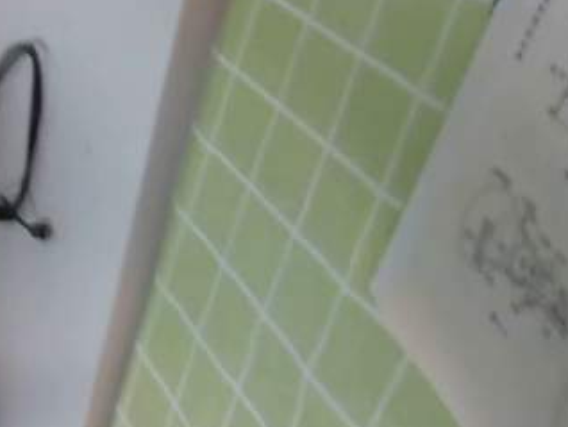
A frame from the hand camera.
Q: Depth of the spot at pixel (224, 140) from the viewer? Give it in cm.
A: 54.7 cm.
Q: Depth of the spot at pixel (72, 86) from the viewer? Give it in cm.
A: 73.2 cm.
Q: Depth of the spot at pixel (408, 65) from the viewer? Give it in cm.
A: 42.2 cm.
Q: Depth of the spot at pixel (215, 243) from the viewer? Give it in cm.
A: 53.7 cm.
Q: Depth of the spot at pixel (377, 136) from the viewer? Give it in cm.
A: 43.2 cm.
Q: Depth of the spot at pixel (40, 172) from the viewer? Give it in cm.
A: 76.6 cm.
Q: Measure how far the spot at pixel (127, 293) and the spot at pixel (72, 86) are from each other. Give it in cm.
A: 17.8 cm.
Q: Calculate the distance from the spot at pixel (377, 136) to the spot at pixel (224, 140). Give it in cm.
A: 13.3 cm.
